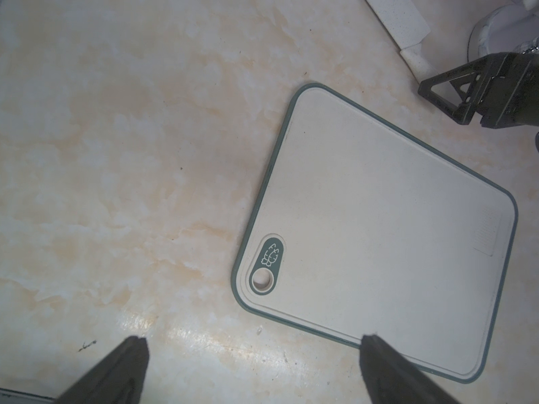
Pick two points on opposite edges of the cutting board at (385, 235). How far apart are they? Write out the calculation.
True size ≈ 28.3 cm
Edges: (349, 345), (418, 140)
Size in pixels = √((418 - 349)² + (345 - 140)²) = 216 px
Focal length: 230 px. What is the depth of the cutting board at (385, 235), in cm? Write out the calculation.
Depth = focal length × true size / size in pixels = 230 × 28.3 / 216 = 30.1 cm
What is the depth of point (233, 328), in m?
0.257
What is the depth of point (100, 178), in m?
0.237
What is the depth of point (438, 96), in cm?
30.2
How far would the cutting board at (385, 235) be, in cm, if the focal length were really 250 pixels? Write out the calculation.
Depth = focal length × true size / size in pixels = 250 × 28.3 / 216 = 32.8 cm
